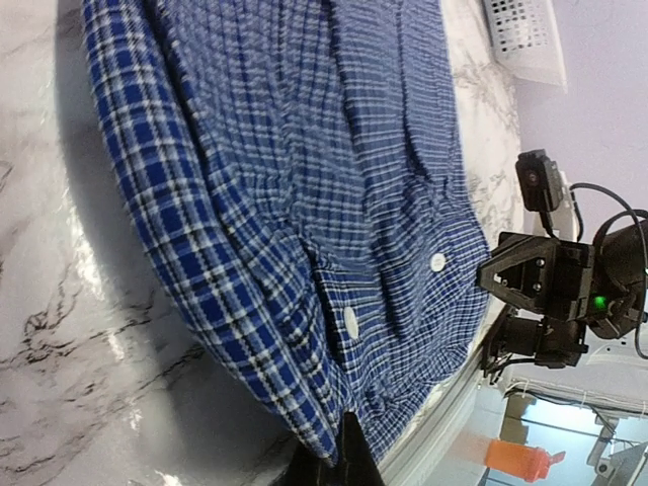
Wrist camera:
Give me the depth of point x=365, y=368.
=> 16.4 cm
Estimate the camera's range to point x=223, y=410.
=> 13.3 cm
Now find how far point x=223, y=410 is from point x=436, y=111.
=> 23.6 cm
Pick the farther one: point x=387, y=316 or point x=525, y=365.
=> point x=525, y=365
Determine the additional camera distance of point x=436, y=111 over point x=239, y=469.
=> 9.2 cm
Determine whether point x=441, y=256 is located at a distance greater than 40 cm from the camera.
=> no
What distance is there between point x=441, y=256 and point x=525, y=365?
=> 65.0 cm
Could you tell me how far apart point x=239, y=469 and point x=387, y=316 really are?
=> 11.6 cm
